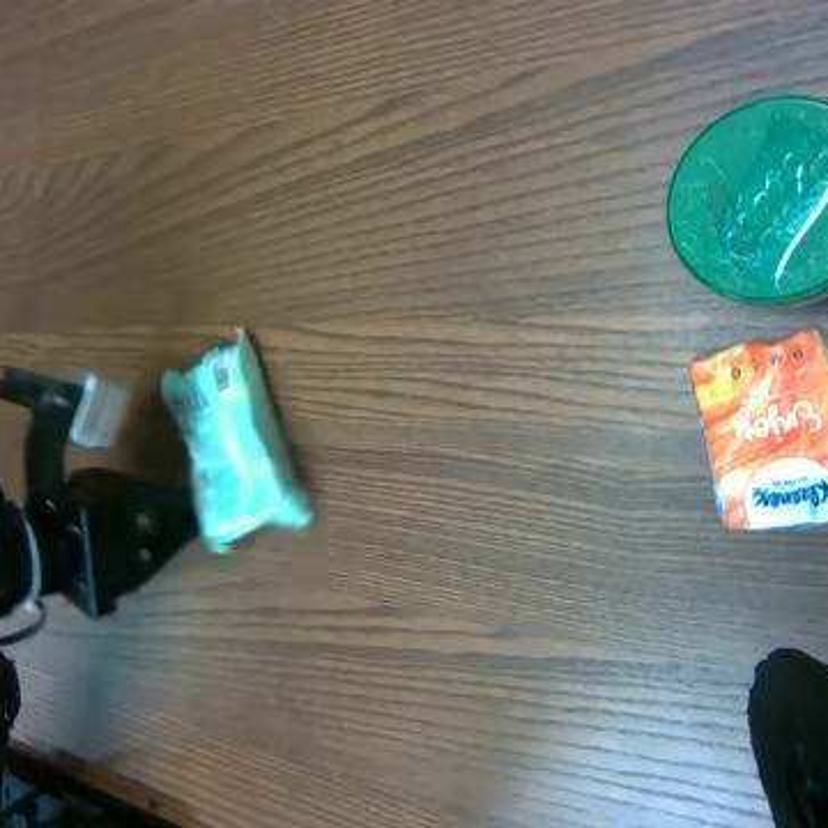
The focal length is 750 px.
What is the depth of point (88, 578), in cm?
39.2
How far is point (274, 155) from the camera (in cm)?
44.4
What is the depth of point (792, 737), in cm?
8.5
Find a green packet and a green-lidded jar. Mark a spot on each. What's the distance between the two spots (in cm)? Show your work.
Green packet: at (251, 495), depth ≈ 44.9 cm
Green-lidded jar: at (783, 182), depth ≈ 23.6 cm
Offset in the image plane ≈ 24.3 cm
Depth offset = 44.9 - 23.6 = 21.3 cm
Distance = sqrt(offset in the image plane^2 + depth offset^2) = sqrt(24.3^2 + 21.3^2) = 32.3 cm
